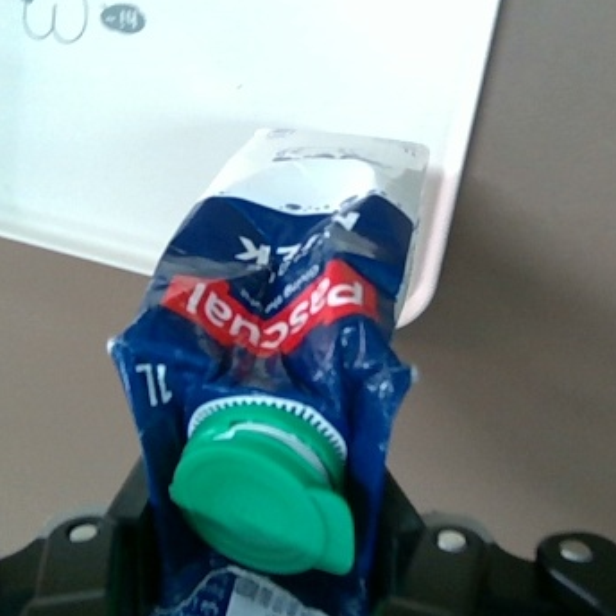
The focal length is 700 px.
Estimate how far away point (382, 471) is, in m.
0.122
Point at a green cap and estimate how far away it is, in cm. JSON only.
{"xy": [258, 477], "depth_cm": 11.7}
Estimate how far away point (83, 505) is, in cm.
46.5
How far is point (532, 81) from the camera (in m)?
0.341
